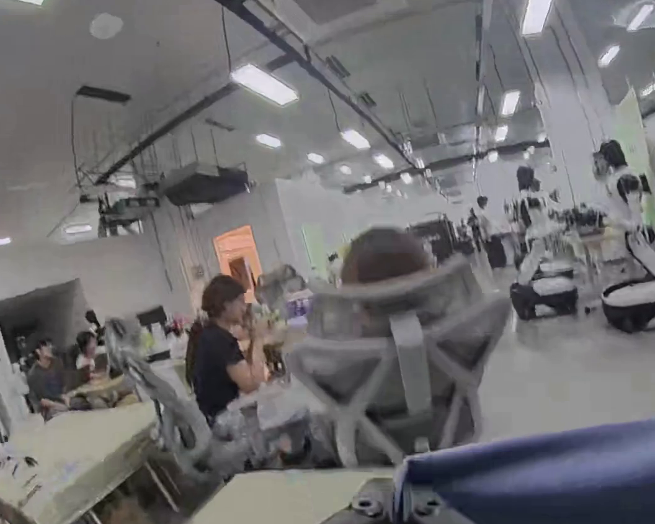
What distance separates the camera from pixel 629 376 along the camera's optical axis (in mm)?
1465

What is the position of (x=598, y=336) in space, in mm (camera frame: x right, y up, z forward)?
(2094, -504, 2149)

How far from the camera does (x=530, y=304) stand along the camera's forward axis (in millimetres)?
3055

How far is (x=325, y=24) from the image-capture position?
2937 mm

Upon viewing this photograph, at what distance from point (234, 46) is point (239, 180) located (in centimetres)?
308.8

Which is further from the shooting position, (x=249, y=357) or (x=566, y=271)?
(x=566, y=271)

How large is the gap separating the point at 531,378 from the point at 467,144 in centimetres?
608.6

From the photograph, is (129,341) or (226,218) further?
(226,218)

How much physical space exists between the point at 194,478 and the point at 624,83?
7307 mm

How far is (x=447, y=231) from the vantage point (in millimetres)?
6773

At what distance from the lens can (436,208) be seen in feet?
23.15

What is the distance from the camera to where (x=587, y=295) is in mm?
2887

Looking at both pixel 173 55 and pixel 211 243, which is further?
pixel 211 243

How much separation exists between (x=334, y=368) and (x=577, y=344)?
2399mm

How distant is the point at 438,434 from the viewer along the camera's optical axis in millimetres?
814

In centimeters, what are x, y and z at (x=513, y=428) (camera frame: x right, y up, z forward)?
(95.0, -84.4, 149.9)

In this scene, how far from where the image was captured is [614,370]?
1600 millimetres

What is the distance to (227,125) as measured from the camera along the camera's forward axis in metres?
6.91

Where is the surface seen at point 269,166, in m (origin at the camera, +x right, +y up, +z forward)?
(-1.281, 2.084, 7.551)

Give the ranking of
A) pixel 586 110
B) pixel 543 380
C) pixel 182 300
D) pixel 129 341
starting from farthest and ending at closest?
1. pixel 182 300
2. pixel 586 110
3. pixel 543 380
4. pixel 129 341

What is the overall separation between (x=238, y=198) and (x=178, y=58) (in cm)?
307.3

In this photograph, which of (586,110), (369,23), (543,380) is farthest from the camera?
(369,23)

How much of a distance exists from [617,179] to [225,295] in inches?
109.12
